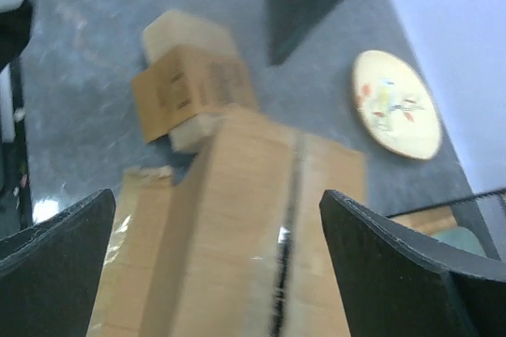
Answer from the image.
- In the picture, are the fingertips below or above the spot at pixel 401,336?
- Above.
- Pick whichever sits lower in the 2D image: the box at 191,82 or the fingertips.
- The fingertips.
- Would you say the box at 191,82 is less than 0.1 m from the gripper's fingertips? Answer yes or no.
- No.
